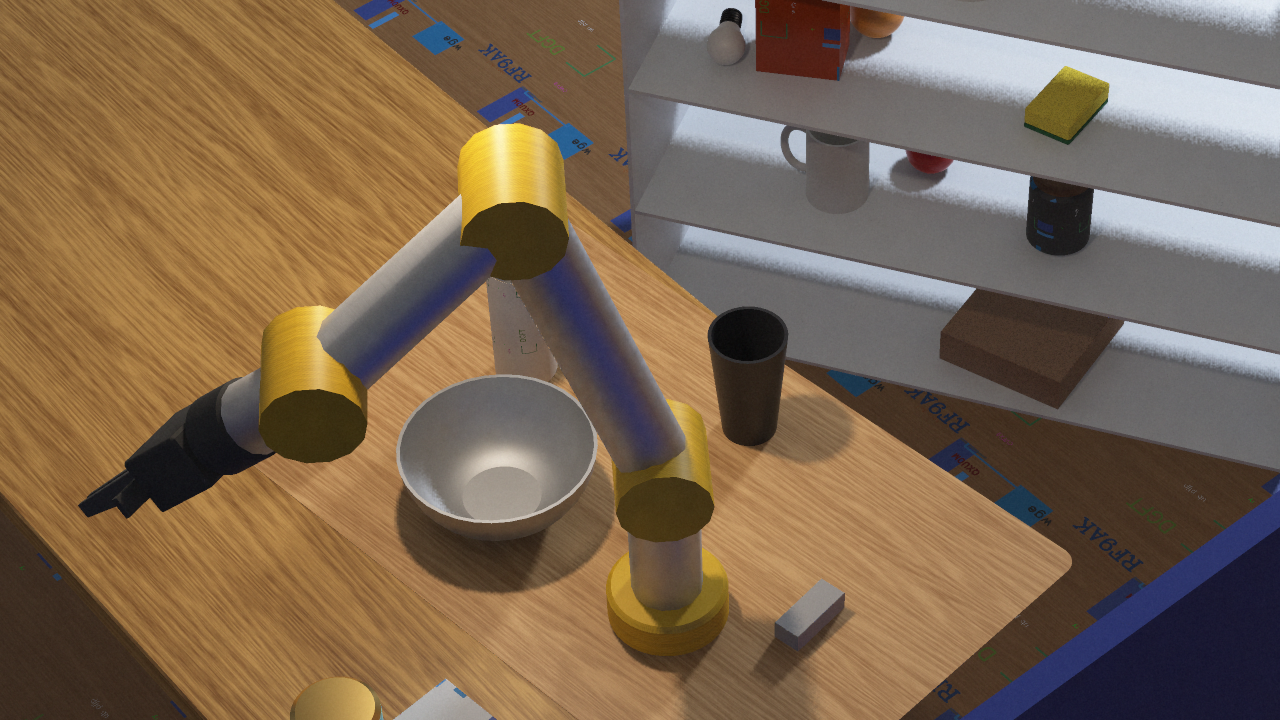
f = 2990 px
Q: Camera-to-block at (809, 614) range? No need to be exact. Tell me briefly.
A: That's 8 ft.
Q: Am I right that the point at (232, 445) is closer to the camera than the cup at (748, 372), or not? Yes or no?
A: yes
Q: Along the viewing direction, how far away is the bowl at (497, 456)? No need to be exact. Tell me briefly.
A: About 8 ft.
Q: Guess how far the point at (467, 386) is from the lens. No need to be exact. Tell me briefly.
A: Its depth is about 8 ft.
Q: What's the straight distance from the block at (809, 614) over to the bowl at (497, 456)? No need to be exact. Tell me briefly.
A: Somewhere around 1 ft.
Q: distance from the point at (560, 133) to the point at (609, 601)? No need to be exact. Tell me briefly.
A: It's about 6 ft.
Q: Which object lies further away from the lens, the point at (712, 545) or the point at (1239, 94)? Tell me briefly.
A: It would be the point at (1239, 94).
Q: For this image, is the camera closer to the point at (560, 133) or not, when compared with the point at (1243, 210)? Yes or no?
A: no
